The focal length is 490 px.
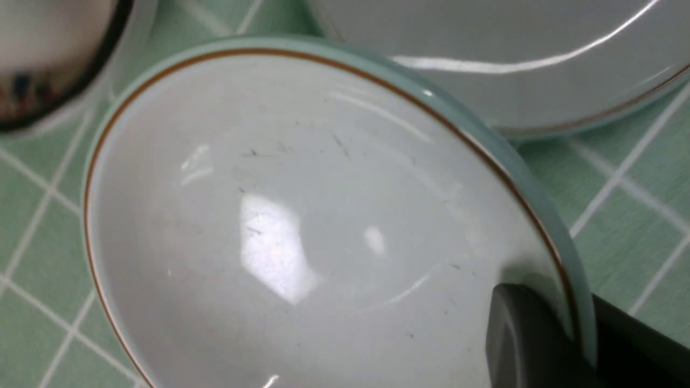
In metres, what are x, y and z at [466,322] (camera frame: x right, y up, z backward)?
(0.030, -0.030, -0.121)

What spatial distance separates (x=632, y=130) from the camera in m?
0.20

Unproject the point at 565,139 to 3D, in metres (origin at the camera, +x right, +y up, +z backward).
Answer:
(0.089, 0.025, -0.199)

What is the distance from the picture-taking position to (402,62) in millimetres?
191

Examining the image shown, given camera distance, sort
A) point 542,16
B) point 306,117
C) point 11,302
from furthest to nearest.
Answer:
point 11,302
point 542,16
point 306,117

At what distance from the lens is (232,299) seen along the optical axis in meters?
0.14

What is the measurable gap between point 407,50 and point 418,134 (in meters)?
0.10

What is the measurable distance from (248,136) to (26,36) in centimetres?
8.6

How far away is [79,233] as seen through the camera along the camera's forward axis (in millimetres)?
228

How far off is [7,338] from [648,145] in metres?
0.30

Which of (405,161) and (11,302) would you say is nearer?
(405,161)

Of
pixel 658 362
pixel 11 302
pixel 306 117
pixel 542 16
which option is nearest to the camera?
pixel 658 362

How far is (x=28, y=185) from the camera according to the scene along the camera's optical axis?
0.23 metres

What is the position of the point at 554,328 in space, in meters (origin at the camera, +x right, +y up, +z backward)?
(0.041, -0.025, -0.096)

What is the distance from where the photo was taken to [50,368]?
237 mm

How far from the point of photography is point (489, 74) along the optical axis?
189mm

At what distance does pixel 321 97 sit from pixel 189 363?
0.09 meters

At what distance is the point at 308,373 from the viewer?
0.14 meters

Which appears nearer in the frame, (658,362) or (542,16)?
(658,362)

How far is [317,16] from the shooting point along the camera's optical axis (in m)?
0.19

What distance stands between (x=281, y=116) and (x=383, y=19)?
98 millimetres

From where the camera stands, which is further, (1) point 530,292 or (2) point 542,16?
(2) point 542,16

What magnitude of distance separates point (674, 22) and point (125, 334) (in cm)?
21.1
